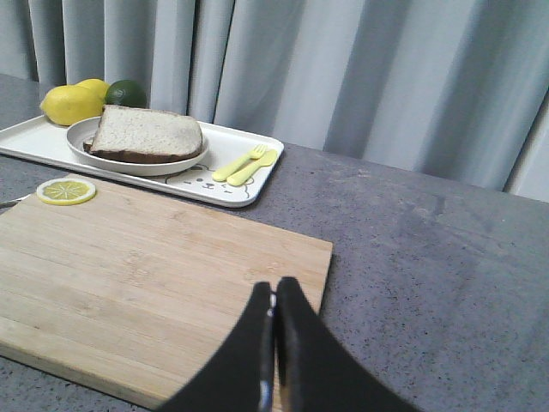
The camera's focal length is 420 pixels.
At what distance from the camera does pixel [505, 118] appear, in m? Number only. 0.71
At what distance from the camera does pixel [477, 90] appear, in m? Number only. 0.73
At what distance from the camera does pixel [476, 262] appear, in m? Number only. 0.51
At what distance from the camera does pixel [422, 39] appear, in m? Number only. 0.71
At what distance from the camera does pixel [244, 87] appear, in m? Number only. 0.80
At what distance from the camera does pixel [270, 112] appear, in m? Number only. 0.85
